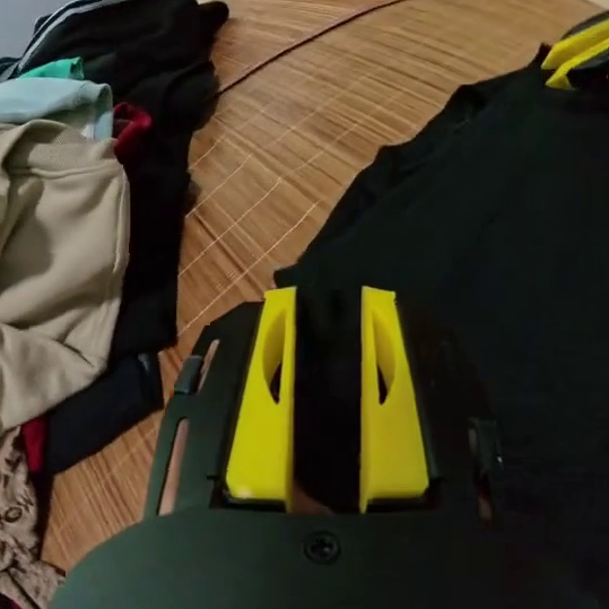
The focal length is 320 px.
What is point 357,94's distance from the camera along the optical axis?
1.185 feet

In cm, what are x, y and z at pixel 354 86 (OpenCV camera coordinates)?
(6.4, -29.5, 36.8)

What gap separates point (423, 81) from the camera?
344 mm

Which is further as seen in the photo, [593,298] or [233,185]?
[233,185]

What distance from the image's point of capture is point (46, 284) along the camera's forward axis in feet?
0.77

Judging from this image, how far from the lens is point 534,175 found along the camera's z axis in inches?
9.10

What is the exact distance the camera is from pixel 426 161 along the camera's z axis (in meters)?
0.28

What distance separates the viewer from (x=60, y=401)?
10.45 inches

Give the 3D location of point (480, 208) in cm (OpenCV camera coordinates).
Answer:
(15.1, -8.2, 24.0)

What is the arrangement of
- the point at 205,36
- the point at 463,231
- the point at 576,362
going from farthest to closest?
the point at 205,36, the point at 463,231, the point at 576,362

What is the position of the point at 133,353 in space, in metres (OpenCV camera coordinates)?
(-0.169, 0.048, 0.289)

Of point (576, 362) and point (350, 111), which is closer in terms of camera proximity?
point (576, 362)

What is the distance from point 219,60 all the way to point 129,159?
364mm

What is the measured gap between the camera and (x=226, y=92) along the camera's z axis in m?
0.44

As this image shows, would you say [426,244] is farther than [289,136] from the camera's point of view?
No

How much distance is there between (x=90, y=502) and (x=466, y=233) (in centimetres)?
46.8

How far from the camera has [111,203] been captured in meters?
0.25

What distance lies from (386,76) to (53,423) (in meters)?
0.59

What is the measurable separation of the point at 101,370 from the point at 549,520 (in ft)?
1.25

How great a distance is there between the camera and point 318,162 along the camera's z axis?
1.099 ft

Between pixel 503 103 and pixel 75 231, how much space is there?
1.512ft

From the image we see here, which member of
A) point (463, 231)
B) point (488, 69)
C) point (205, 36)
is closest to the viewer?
point (463, 231)

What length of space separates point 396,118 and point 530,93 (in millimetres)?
172
